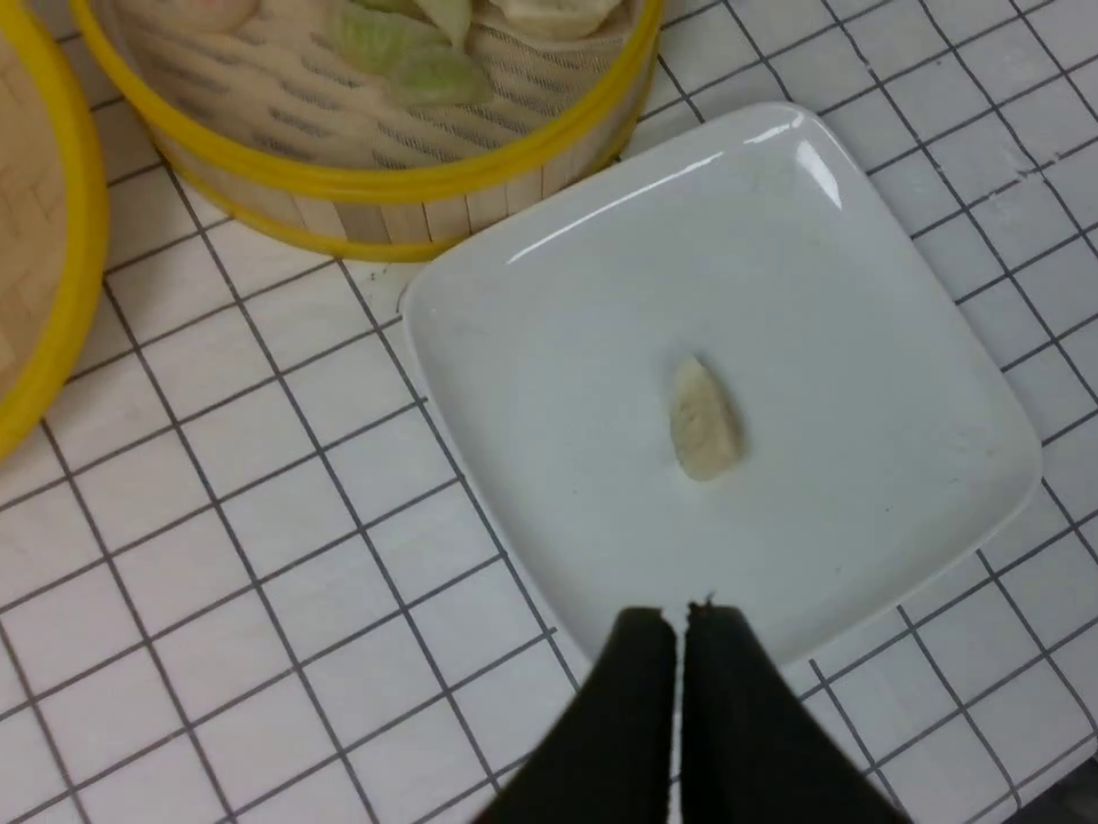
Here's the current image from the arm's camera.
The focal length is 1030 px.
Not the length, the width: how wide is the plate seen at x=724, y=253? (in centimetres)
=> About 23.6 cm, judging by the image.
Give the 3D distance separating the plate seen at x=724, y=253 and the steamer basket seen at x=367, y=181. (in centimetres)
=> The distance is about 17.0 cm.
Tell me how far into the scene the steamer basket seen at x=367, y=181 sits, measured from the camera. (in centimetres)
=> Approximately 41.5 cm.
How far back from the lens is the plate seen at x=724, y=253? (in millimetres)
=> I'd estimate 496 mm.
